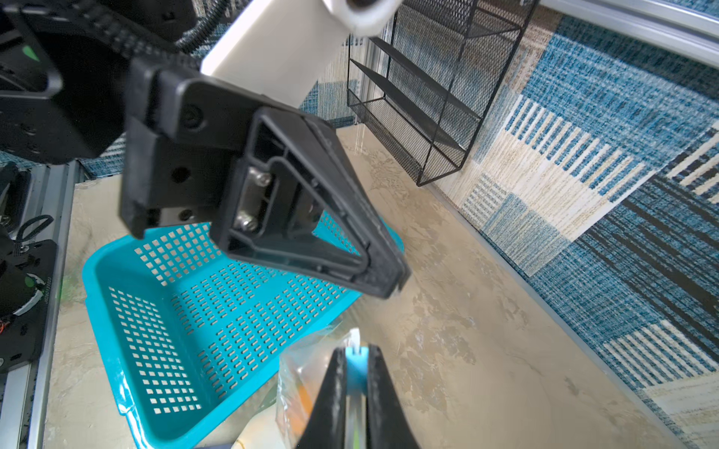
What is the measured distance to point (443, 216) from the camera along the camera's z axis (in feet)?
1.91

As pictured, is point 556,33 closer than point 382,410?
No

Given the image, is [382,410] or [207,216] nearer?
[382,410]

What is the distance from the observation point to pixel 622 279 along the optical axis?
392 mm

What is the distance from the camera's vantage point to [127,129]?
0.09 meters

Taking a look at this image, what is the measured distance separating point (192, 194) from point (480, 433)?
431mm

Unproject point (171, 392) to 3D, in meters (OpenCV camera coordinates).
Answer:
(-0.203, 0.177, 0.279)

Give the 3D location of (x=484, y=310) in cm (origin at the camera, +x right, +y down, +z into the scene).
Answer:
(22.8, 14.9, 44.9)

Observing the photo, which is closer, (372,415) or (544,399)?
(372,415)

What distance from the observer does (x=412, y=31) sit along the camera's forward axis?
0.59 m

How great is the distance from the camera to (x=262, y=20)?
0.10m

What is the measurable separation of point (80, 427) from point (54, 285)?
0.705 ft

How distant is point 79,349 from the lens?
34.2 centimetres

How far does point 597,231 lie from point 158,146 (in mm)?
553

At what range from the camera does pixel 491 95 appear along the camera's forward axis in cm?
45.1

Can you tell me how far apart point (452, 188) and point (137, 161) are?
620mm

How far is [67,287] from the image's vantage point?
1.274 ft

